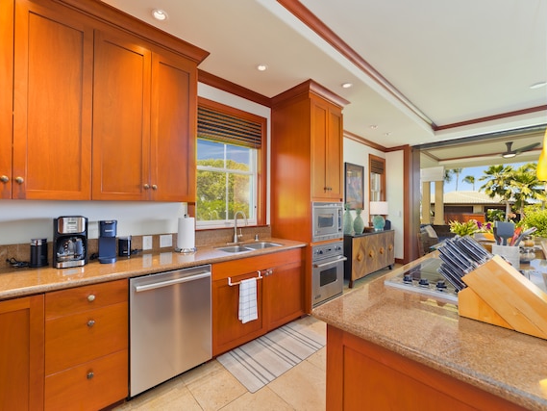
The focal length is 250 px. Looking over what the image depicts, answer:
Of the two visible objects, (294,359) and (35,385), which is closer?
(35,385)

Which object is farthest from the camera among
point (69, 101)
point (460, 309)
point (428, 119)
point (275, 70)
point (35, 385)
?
point (428, 119)

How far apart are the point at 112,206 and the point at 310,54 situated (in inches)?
85.4

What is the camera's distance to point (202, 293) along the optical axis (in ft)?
6.18

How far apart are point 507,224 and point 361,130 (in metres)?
3.07

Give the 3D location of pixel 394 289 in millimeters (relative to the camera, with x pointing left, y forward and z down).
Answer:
(-613, 1301, 426)

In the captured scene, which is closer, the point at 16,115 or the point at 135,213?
the point at 16,115

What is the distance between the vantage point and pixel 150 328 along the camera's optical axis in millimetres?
1642

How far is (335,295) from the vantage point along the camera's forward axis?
10.4 feet

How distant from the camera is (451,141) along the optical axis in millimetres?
5062

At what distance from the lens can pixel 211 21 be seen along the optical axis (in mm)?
1858

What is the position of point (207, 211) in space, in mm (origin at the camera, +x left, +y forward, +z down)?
(752, 2758, 64)

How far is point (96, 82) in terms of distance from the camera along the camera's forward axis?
168 cm

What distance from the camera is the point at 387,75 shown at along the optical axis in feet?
9.71

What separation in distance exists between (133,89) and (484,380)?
2.38 metres

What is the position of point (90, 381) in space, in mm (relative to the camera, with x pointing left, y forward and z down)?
(1085, 1425, 1041)

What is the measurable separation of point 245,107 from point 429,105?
2.77 m

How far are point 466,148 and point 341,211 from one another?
4365 mm

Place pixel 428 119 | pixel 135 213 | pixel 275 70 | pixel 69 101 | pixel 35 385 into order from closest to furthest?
1. pixel 35 385
2. pixel 69 101
3. pixel 135 213
4. pixel 275 70
5. pixel 428 119

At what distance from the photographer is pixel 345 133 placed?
4.62m

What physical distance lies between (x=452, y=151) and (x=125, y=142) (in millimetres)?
6742

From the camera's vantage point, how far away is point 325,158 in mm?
3021

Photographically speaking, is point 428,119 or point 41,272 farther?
point 428,119
